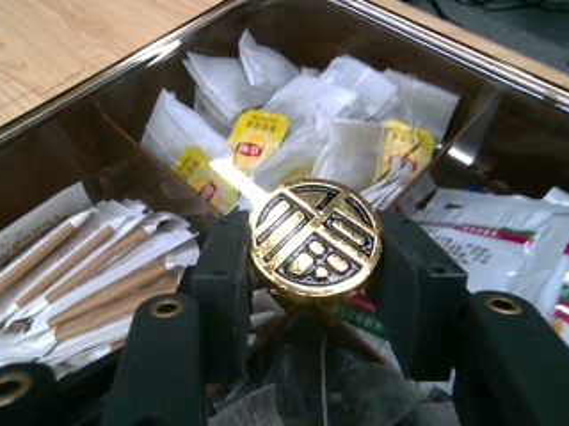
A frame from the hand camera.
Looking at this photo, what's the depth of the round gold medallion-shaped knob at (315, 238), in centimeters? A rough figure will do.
9 centimeters

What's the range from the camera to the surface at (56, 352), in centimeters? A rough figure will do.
12 centimeters

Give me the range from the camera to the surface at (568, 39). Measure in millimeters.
1324 millimeters

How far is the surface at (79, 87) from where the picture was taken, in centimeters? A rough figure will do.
16 centimeters

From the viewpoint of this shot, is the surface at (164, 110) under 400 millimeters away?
yes

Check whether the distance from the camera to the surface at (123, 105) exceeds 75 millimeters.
yes

